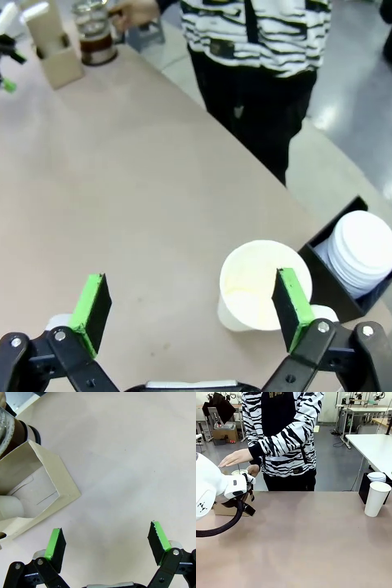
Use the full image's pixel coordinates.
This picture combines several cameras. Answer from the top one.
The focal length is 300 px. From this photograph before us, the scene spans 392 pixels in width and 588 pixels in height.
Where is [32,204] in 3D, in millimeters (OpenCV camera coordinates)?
(-293, 14, 479)

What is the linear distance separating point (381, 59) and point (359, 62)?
1.310ft

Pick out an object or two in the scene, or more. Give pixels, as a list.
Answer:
- cup (263,282)

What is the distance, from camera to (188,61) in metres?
2.24

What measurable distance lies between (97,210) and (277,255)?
12.22 inches

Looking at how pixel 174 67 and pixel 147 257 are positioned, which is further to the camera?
pixel 174 67

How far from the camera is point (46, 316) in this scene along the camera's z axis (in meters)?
0.38

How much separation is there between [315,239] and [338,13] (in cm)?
393.0

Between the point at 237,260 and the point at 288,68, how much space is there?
39.6 cm

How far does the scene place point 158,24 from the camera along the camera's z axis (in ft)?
7.57

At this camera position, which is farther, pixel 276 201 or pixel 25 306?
pixel 276 201

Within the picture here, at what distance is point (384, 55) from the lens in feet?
7.73

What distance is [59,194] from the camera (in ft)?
1.61

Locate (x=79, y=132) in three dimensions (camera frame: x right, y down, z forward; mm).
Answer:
(-235, -130, 565)

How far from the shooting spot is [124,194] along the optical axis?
19.50 inches

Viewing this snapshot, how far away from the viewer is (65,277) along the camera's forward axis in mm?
418

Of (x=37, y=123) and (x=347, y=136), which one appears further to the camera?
(x=347, y=136)

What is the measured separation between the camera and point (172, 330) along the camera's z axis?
38.7 cm
